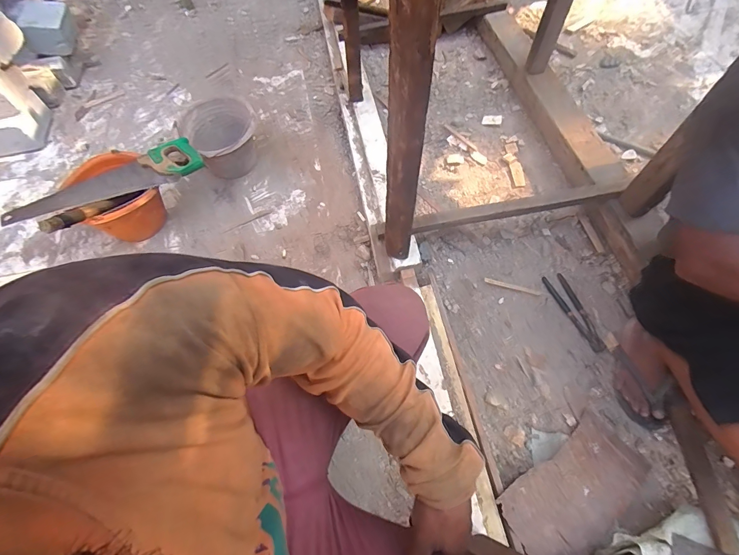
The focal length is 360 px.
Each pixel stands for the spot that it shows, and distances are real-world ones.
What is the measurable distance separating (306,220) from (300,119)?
1.479 feet

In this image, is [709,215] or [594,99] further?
[594,99]

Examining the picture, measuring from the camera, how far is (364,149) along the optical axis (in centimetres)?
115.4

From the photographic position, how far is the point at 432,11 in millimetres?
452

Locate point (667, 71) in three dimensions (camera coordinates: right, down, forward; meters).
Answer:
(1.131, -0.783, 1.378)

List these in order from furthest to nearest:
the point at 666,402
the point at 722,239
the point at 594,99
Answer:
the point at 594,99
the point at 666,402
the point at 722,239

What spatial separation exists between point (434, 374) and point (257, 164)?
0.868 meters

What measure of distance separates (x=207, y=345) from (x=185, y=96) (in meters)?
1.485

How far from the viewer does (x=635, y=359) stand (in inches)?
33.54

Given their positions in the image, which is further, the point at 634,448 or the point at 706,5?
the point at 706,5

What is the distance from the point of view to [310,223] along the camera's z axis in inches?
42.34

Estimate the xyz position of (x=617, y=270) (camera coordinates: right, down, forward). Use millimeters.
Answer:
(661, -19, 967)

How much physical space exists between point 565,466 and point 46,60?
2.063 metres

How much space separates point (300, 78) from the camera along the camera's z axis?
4.634 ft

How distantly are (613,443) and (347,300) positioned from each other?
0.746 meters

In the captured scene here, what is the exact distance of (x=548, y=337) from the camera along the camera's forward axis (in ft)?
2.977

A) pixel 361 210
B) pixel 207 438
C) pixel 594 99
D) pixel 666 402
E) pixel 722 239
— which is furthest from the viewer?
pixel 594 99

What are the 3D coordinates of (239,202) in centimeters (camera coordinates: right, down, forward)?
(-40.7, -23.4, 113.2)

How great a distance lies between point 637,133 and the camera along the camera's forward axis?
1225 mm

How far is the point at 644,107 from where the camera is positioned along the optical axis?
1.294m

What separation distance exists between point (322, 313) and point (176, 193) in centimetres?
102.7

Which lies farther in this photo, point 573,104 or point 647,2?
point 647,2

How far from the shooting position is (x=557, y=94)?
120.7 centimetres
